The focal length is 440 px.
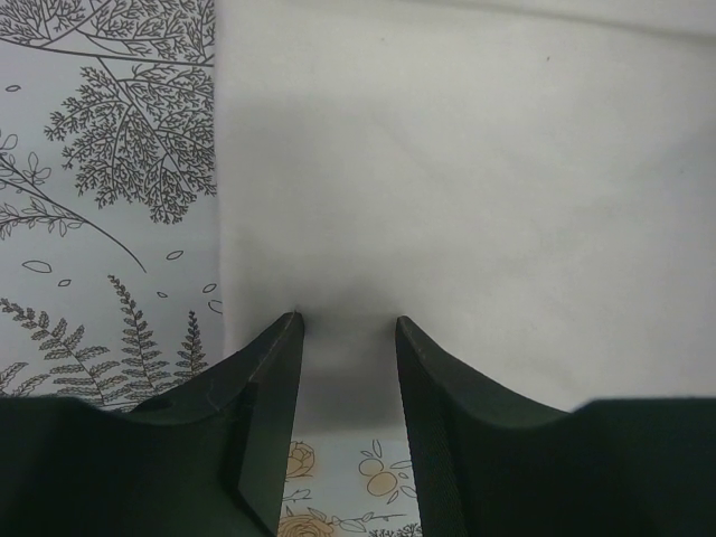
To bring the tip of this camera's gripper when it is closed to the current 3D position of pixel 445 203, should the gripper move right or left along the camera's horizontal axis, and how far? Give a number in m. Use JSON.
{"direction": "right", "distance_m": 0.032}

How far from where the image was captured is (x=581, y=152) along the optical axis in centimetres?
13.7

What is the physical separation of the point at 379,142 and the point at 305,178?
25 mm

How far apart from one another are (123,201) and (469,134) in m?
0.109

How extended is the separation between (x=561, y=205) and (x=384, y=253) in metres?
0.059

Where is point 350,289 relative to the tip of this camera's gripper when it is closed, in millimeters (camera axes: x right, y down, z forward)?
(2, -12, -2)

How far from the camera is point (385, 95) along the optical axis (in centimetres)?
12.9

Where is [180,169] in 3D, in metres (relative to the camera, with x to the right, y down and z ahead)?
(-0.052, -0.032, 0.136)

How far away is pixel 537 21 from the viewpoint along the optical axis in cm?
12.6

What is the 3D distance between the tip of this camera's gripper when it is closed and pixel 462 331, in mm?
42

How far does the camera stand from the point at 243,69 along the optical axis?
127 mm

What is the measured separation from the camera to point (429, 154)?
13.4 cm

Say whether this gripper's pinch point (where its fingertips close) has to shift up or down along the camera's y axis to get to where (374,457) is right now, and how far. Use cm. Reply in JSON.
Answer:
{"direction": "down", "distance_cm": 5.5}

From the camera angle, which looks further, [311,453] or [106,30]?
[311,453]

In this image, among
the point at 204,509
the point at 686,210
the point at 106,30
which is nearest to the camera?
the point at 204,509

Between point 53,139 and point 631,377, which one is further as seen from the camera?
point 631,377

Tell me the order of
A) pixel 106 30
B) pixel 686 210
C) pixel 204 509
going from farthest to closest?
pixel 686 210, pixel 106 30, pixel 204 509

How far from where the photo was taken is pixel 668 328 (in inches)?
6.22

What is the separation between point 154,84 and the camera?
0.128 metres

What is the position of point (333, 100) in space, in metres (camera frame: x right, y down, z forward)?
(-0.004, -0.051, 0.129)

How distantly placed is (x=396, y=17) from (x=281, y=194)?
61 mm

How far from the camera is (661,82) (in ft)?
0.435

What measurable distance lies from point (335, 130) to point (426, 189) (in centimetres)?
3.4

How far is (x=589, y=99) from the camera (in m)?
0.133

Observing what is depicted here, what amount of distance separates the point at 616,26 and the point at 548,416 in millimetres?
124

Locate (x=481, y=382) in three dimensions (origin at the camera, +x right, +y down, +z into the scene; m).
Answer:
(0.027, 0.022, 0.089)

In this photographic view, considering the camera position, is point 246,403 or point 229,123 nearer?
point 246,403
